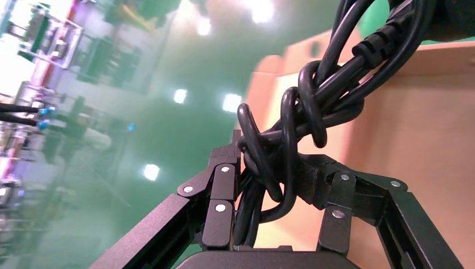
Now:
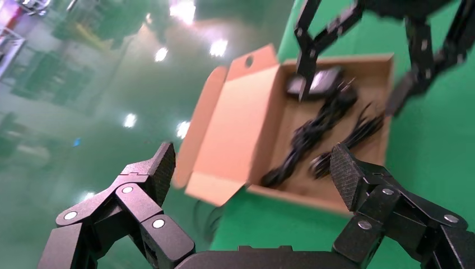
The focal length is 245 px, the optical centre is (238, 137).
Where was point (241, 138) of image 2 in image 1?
hidden
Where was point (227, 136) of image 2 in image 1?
hidden
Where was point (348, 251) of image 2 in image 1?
on the gripper
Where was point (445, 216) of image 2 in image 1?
on the gripper
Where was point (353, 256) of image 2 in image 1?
on the gripper
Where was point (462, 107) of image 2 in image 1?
out of view
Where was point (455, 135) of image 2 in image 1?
out of view
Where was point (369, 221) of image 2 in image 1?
on the gripper
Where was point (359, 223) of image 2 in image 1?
on the gripper
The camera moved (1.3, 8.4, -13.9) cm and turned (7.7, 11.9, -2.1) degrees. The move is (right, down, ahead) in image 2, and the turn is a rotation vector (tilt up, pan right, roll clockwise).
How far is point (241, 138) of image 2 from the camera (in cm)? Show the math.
Same point in image 1: hidden, so can't triangulate
Depth ≈ 45.2 cm
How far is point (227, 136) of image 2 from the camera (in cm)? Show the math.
Same point in image 1: hidden, so can't triangulate
Depth ≈ 48.3 cm
